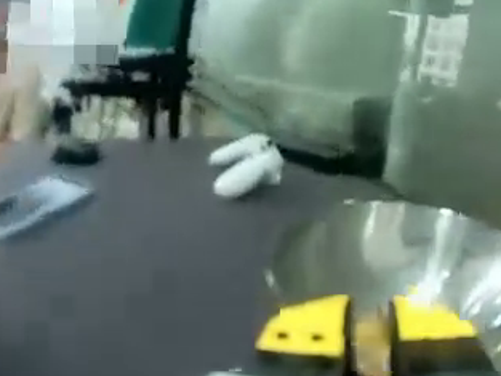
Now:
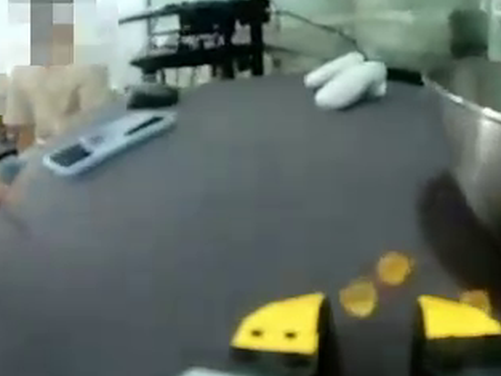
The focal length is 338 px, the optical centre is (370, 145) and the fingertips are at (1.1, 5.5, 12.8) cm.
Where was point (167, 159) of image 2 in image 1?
[91, 229]
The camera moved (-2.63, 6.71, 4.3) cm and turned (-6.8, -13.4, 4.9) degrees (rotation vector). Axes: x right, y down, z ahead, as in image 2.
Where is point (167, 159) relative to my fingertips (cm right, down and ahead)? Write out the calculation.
In image 1: (91, 229)
Lens distortion: too large to triangulate
Depth by eye ≈ 26.5 cm
Right of the camera ≈ -18.4 cm
Down from the camera ≈ 1.3 cm
Offset = (right, down, depth) − fingertips = (-18.4, 1.3, 26.5) − (1.1, 5.5, 12.8) = (-19.5, -4.2, 13.7) cm
Would the fingertips close on that exact spot? no
